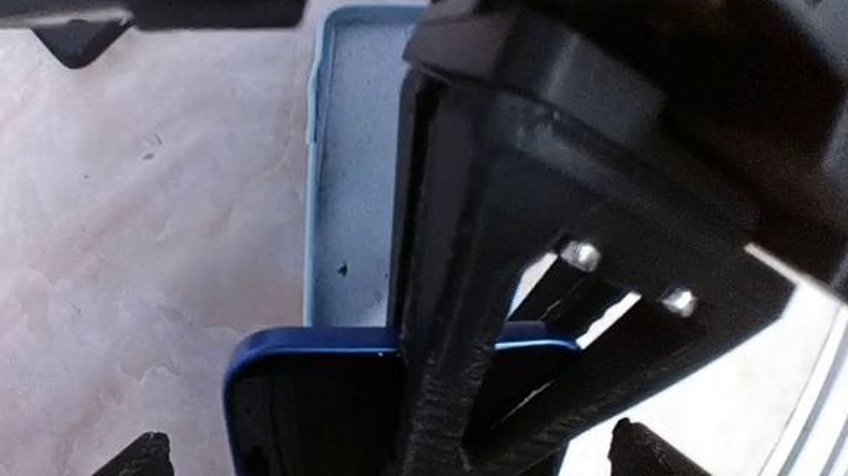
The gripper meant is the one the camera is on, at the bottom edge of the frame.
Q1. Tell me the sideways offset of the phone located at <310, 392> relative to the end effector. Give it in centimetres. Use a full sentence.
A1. The sideways correction needed to align the end effector with the phone located at <310, 392> is 1.4cm left.

